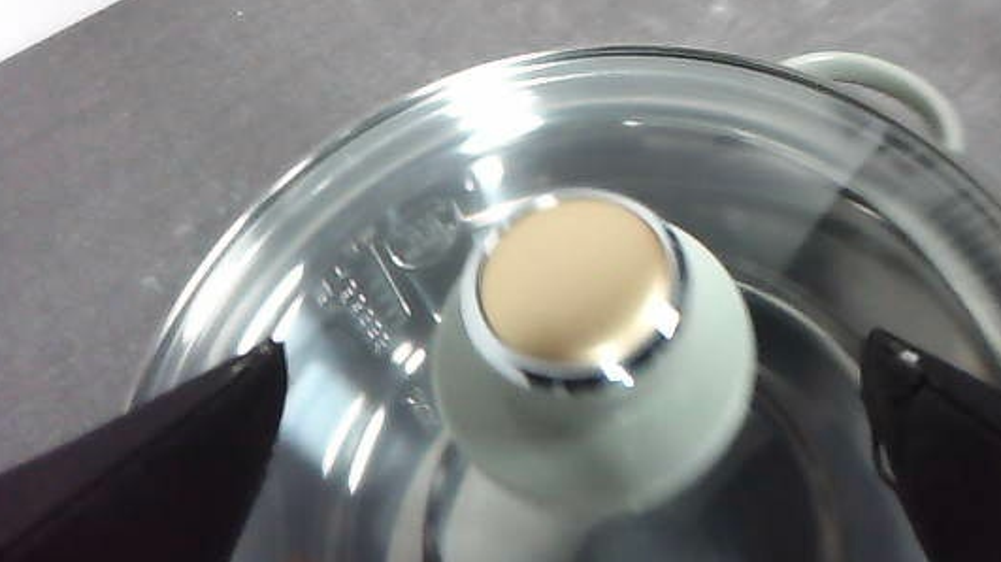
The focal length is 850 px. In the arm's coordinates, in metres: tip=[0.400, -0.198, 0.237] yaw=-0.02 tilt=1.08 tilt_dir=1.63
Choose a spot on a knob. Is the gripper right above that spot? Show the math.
Knob: at (589, 351)
Where the gripper would land: (611, 491)
Error right in the image ~ -0.001 m
Error up in the image ~ 0.018 m
Image right, in the arm's axes = (cos(yaw), sin(yaw)) = (cos(-0.02), sin(-0.02)) = (1.000, -0.020)
Image up, in the arm's axes = (-sin(yaw), cos(yaw)) = (0.020, 1.000)
Move = error right * image right + error up * image up = -0.001 * (1.000, -0.020) + 0.018 * (0.020, 1.000) = (-0.001, 0.018) m
New position = tip + move = (0.400, -0.198) + (-0.001, 0.018) = (0.399, -0.180) m
Distance to move = sqrt((-0.001)**2 + 0.018**2) = 0.018 m
Lined up (within 0.02 m)? 0.018 < 0.02, so yes
